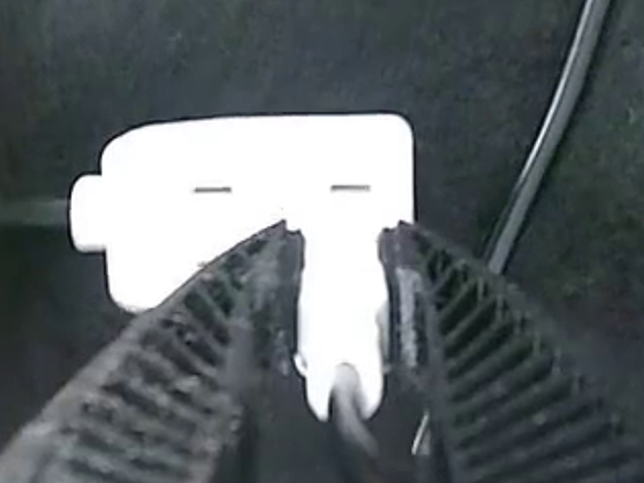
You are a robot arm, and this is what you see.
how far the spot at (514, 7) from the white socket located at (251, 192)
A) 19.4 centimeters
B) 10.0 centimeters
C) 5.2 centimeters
C
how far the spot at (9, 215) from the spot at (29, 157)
1.1 centimeters
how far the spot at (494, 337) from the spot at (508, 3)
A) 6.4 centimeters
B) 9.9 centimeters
A
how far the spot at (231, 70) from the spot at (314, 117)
2.0 centimeters
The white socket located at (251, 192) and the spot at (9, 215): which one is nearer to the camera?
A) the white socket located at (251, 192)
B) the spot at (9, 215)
A
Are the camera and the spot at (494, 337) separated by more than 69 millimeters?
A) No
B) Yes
B
